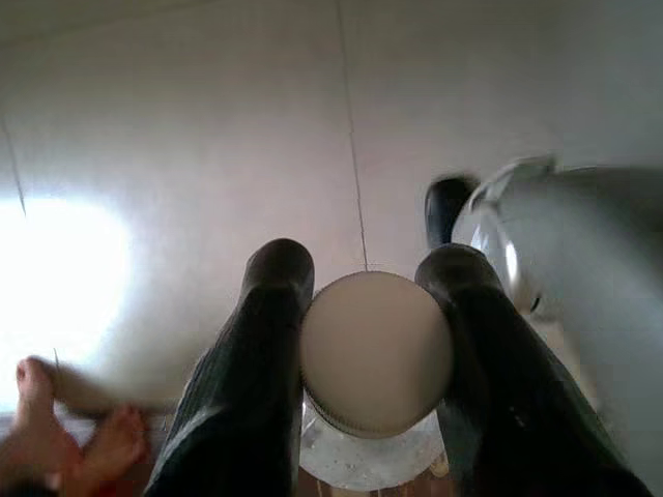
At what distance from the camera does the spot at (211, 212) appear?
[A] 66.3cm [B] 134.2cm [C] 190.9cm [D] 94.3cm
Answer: A
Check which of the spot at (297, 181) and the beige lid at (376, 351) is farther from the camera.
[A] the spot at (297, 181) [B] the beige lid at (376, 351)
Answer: A
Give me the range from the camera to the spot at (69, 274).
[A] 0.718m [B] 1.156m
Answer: A
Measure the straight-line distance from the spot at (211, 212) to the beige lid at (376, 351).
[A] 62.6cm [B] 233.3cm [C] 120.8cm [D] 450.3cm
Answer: A
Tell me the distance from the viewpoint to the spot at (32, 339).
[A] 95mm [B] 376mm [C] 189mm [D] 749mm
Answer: D
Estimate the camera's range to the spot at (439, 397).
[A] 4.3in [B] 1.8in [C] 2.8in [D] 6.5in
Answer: C
